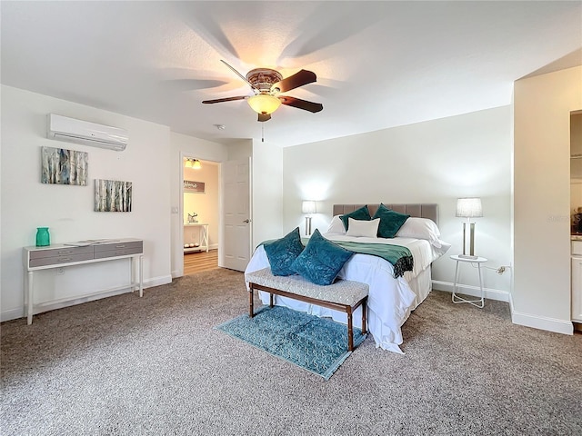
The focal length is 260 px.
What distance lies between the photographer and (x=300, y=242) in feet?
9.71

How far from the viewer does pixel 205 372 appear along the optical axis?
6.34 feet

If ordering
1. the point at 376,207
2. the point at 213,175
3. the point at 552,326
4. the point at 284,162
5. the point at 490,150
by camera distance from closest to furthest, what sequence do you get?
the point at 552,326 < the point at 490,150 < the point at 376,207 < the point at 284,162 < the point at 213,175

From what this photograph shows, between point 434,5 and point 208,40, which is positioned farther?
point 208,40

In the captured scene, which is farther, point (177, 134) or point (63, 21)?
point (177, 134)

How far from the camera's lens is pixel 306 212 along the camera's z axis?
525 cm

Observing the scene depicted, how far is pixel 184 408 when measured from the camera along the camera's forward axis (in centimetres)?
159

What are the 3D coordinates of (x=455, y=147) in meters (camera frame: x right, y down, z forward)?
(2.44, -1.05, 3.87)

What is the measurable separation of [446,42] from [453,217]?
258cm

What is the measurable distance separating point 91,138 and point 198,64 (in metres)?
1.98

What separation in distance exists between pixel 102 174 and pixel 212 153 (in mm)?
2119

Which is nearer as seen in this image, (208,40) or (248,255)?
(208,40)

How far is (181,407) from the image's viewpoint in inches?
62.9

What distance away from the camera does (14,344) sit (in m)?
2.34

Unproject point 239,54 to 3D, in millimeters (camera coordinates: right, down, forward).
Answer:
(-454, -1441, 2293)

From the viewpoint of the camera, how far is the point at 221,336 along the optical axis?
249 centimetres

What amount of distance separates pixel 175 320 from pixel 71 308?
154 cm

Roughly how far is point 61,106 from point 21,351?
2.84m

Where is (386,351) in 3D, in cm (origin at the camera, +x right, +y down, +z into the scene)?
(82, 115, 224)

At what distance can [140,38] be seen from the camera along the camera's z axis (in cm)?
207

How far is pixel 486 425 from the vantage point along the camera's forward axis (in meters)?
1.46

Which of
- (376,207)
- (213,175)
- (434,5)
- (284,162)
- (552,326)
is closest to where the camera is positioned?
(434,5)

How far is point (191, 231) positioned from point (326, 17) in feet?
22.8
